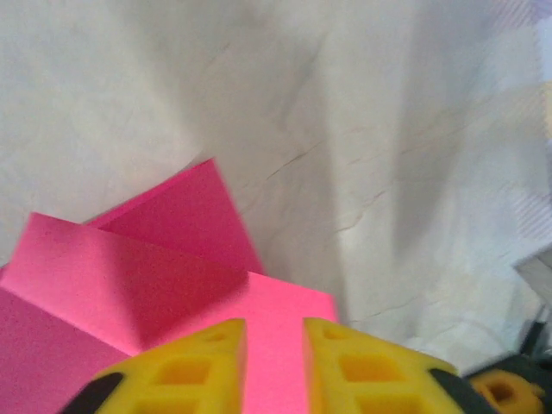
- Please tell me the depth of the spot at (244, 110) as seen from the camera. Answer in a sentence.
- The spot at (244, 110) appears at a camera distance of 14.0 cm.
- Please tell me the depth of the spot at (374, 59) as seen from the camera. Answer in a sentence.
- The spot at (374, 59) appears at a camera distance of 20.2 cm.
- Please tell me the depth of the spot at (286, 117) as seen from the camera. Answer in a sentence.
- The spot at (286, 117) appears at a camera distance of 15.6 cm.
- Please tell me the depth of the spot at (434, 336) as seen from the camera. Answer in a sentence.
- The spot at (434, 336) appears at a camera distance of 25.0 cm.
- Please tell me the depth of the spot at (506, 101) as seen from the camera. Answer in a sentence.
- The spot at (506, 101) appears at a camera distance of 36.6 cm.
